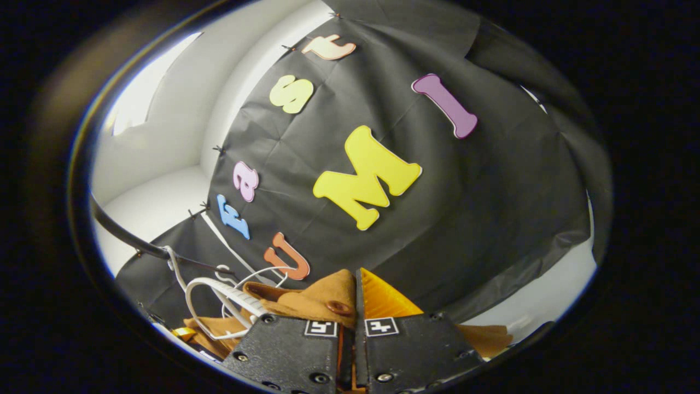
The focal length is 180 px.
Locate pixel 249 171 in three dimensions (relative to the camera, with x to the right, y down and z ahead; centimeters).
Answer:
(-49.5, -16.7, 73.1)

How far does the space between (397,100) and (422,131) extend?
0.490ft

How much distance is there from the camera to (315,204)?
667 mm

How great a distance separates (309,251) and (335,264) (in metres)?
0.136

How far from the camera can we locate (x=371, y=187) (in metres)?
0.584

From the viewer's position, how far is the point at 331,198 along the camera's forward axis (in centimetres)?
63.6

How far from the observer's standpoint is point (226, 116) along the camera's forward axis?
3.169 feet

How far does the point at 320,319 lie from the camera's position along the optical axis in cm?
6.9

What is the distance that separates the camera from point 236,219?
0.827 meters

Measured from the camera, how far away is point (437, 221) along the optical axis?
56.1cm

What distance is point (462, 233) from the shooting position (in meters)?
0.559

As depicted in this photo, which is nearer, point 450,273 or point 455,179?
point 455,179

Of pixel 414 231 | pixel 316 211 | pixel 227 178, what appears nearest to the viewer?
pixel 414 231

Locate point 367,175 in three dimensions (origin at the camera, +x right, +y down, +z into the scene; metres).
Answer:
(0.054, -0.099, 0.576)

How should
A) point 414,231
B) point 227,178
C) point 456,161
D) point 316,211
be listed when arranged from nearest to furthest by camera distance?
point 456,161 < point 414,231 < point 316,211 < point 227,178

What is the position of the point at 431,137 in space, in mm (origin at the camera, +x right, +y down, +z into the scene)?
(257, -234, 486)

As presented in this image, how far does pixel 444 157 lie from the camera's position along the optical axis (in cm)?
49.3

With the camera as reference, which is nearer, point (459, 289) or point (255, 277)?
point (459, 289)

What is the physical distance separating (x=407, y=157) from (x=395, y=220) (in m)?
0.246

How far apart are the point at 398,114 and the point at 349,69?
0.988 ft

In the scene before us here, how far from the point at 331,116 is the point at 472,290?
114.6cm

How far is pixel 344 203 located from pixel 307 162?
0.228 meters

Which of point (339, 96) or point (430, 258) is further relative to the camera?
point (430, 258)
